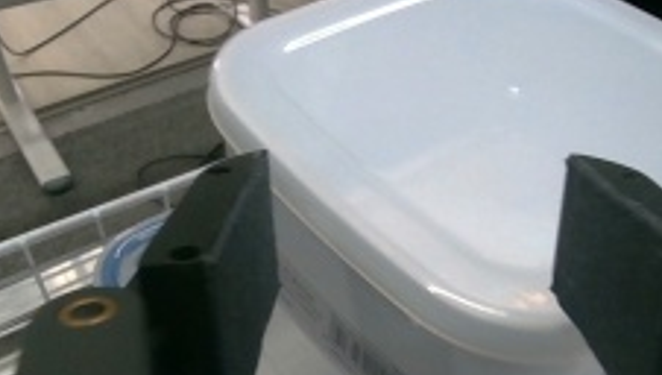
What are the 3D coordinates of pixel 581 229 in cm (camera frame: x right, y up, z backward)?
(4.1, -0.7, -10.0)

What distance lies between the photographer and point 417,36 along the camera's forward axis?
0.223m

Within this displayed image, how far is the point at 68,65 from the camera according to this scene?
1860 millimetres

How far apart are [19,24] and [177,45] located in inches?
18.56

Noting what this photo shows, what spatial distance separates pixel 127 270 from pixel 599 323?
142 mm

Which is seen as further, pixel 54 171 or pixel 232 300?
pixel 54 171

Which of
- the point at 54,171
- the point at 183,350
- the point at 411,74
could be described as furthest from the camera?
the point at 54,171

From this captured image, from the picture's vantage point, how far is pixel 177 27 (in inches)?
80.41

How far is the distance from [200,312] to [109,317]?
11 millimetres

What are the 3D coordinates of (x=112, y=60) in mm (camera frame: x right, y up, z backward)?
(-625, 365, -1902)

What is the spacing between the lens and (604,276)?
9.2cm

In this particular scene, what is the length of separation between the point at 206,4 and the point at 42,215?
3.256 feet

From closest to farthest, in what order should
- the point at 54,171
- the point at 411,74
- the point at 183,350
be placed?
1. the point at 183,350
2. the point at 411,74
3. the point at 54,171

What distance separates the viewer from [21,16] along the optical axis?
202.3cm

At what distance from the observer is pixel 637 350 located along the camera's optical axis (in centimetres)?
8.3

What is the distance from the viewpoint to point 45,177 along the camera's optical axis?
148.3 cm

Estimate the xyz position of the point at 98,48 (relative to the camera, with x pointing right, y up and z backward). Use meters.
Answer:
(-0.678, 0.405, -1.936)

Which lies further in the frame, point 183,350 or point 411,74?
point 411,74

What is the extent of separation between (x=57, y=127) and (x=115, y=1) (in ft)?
2.092

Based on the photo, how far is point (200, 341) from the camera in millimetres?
81

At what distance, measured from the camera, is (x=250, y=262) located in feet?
0.325
